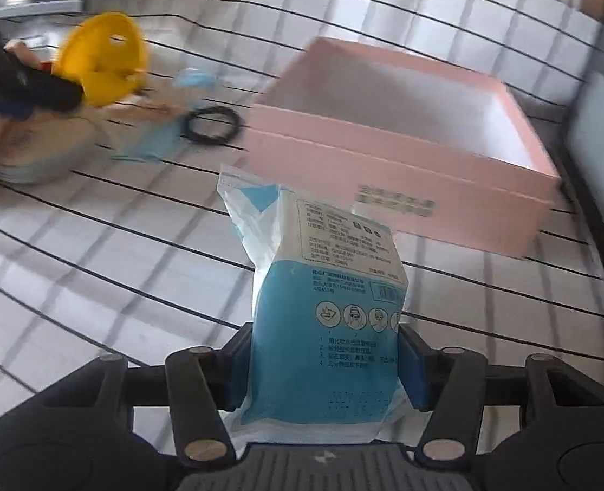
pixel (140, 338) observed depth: 20 cm.
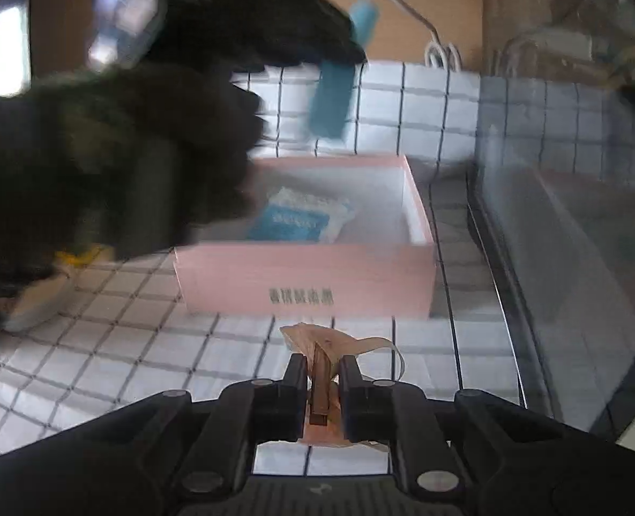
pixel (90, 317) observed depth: 32 cm.
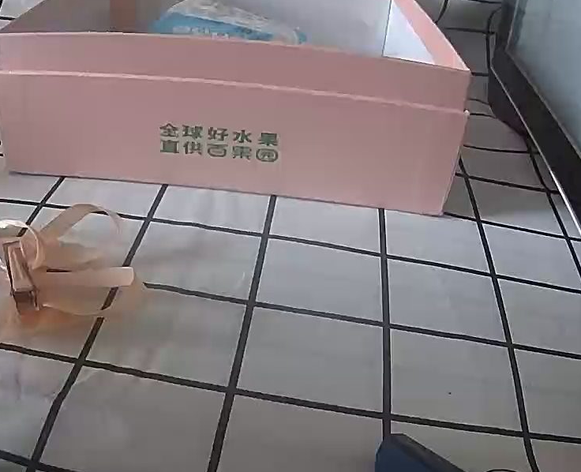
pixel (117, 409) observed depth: 16 cm.
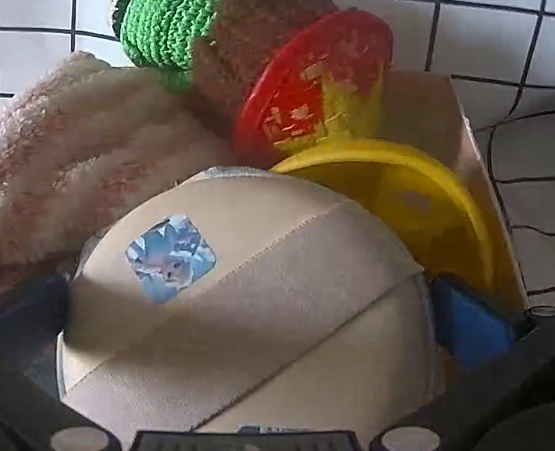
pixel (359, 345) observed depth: 10 cm.
